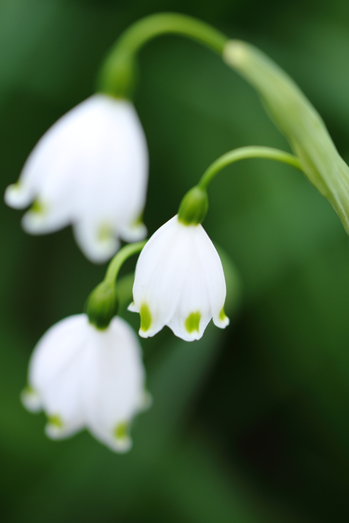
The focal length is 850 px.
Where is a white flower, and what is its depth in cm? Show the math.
Position in the image: (88, 176)
Edge pixels: (79, 244), (111, 98)
Size in the image = √((111 - 79)² + (244 - 98)²) = 149 px
Actual size ≈ 1.7 cm
Depth = focal length × actual size / size in the image = 850 × 1.7 / 149 = 9.7 cm
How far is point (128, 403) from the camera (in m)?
0.093
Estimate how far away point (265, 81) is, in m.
0.083
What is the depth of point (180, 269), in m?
0.075
